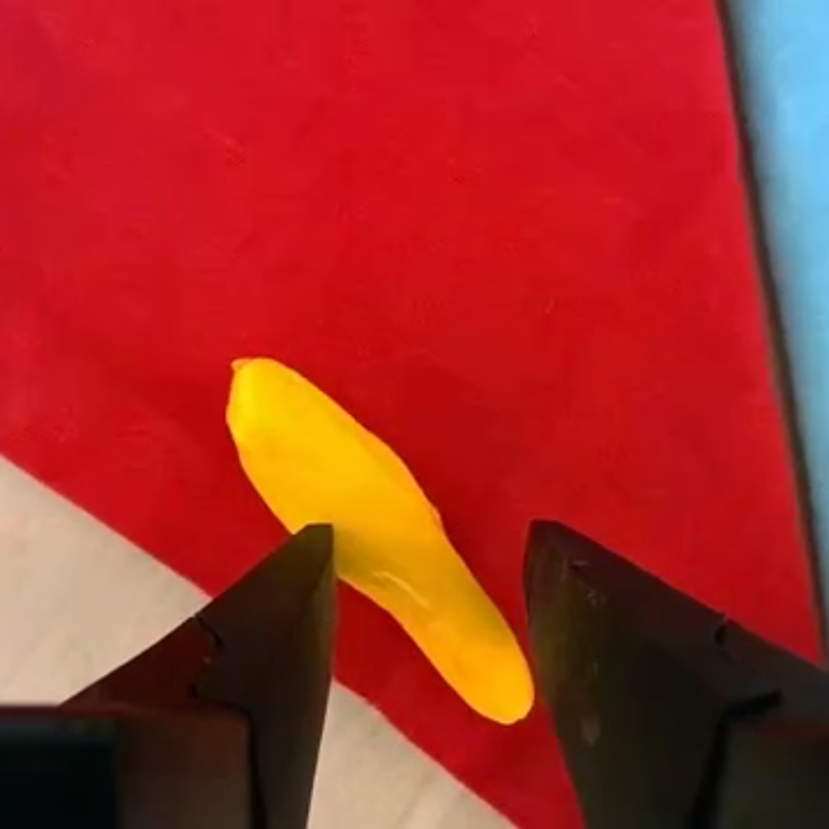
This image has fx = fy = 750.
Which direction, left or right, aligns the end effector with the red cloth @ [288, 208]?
For the red cloth @ [288, 208], it's left.
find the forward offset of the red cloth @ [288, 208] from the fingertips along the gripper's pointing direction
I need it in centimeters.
2.6 cm more.
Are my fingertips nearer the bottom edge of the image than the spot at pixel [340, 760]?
No.
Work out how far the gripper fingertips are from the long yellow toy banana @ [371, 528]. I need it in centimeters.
0.7 cm from the fingertips.
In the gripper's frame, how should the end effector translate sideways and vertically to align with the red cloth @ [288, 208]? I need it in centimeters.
Shift 1.9 cm to the left and 4.7 cm up.
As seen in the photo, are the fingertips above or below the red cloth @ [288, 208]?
In the photo, the fingertips are below the red cloth @ [288, 208].
